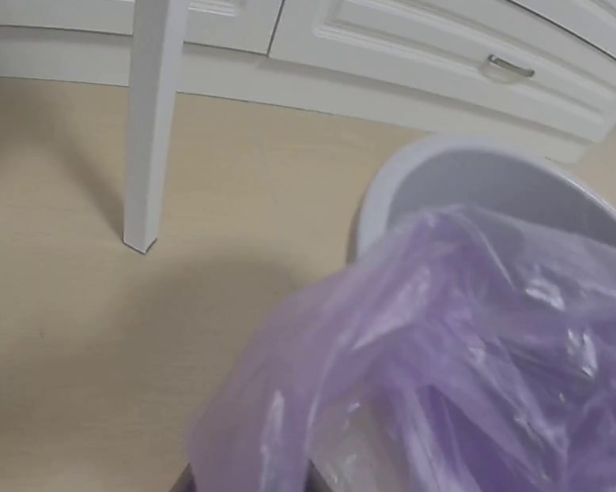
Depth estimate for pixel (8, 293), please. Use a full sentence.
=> Measured from the camera, pixel (8, 293) is 29.2 cm away.
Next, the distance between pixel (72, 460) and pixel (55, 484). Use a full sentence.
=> In the real scene, pixel (72, 460) and pixel (55, 484) are separated by 2.1 cm, point to point.
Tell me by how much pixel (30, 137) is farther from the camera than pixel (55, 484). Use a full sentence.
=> Pixel (30, 137) is more remote from the camera than pixel (55, 484) by 17.6 cm.
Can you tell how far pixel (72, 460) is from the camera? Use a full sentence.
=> The range from the camera to pixel (72, 460) is 24.2 cm.
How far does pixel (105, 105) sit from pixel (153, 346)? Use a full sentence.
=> Taking depth into account, pixel (153, 346) and pixel (105, 105) are 34.5 cm apart.
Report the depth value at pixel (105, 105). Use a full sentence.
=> The camera is separated from pixel (105, 105) by 48.0 cm.
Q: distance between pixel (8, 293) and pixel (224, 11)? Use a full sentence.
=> Pixel (8, 293) and pixel (224, 11) are 40.7 cm apart.
